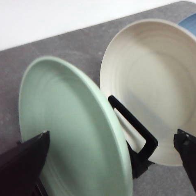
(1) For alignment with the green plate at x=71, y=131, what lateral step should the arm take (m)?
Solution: left: 0.051 m
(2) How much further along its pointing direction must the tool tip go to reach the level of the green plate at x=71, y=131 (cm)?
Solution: 8.6 cm
